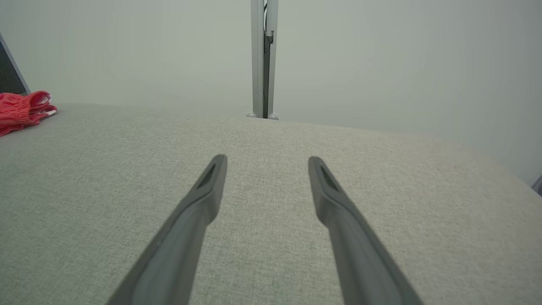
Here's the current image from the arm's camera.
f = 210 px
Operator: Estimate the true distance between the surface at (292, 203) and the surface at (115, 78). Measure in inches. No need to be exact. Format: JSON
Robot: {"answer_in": 33}
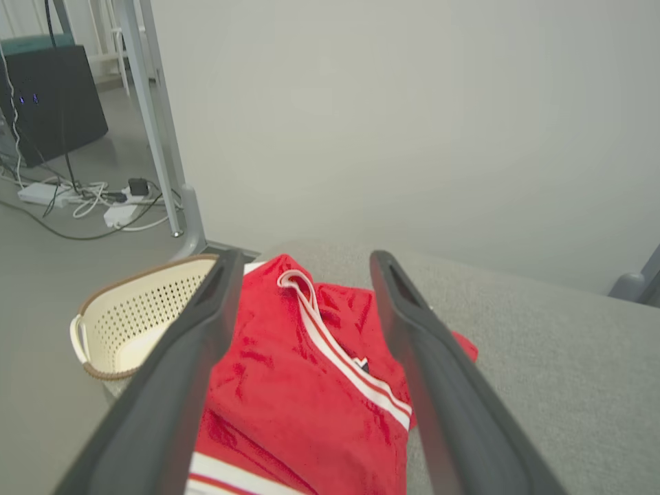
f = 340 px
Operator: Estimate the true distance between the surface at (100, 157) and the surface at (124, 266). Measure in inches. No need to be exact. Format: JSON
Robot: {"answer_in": 35}
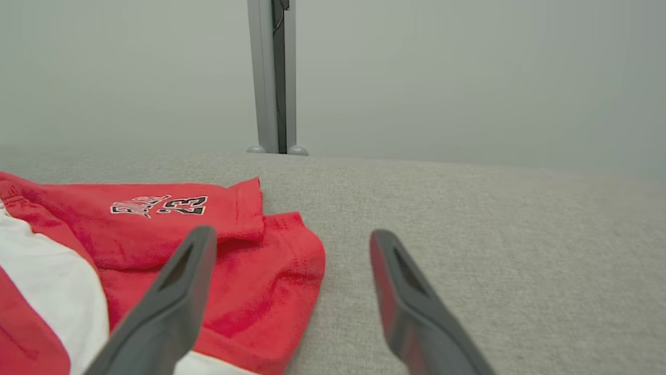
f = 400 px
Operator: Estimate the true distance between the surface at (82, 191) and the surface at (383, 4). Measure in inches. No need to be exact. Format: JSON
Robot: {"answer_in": 20}
